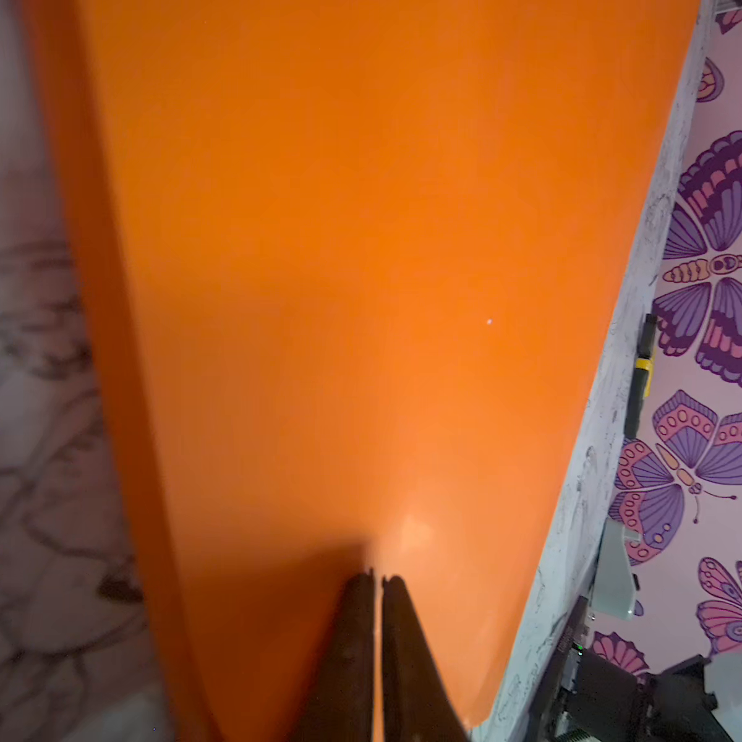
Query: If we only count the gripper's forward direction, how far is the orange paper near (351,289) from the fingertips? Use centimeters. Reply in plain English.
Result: It's 0.6 centimetres.
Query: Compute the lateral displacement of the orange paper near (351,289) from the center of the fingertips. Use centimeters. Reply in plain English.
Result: Something like 0.3 centimetres to the left.
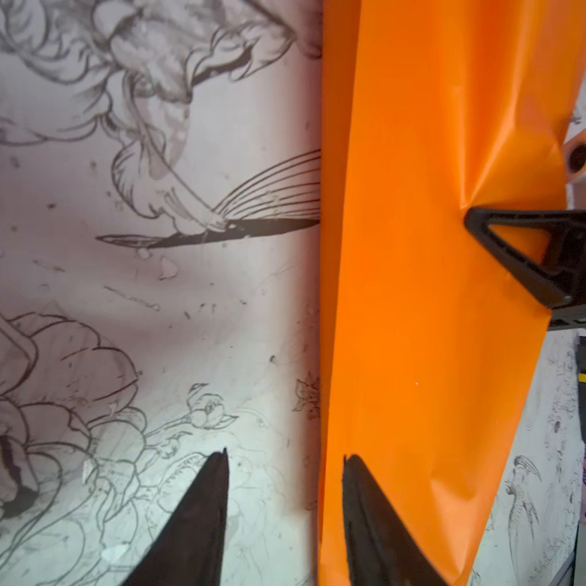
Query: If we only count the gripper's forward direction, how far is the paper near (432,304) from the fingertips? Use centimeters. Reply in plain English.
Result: It's 11.9 centimetres.
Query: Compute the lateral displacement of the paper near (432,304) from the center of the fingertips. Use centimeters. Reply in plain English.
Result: Something like 9.6 centimetres to the right.
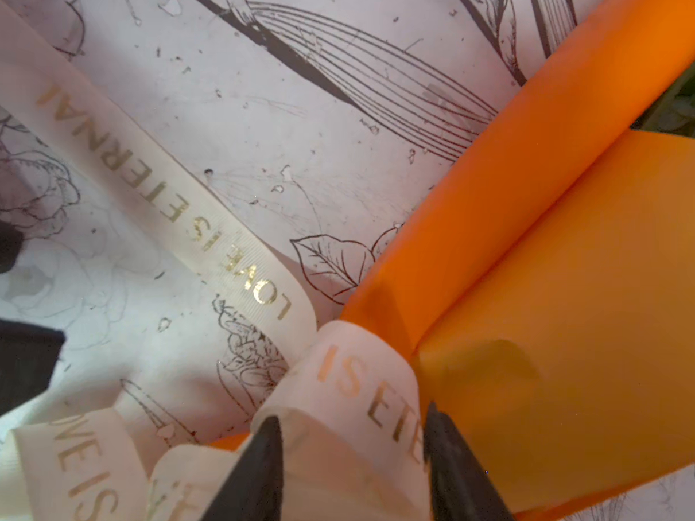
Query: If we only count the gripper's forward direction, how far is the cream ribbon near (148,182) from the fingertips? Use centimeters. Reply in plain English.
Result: It's 7.2 centimetres.
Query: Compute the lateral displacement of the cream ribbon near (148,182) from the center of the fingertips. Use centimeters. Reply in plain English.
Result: Something like 7.4 centimetres to the left.
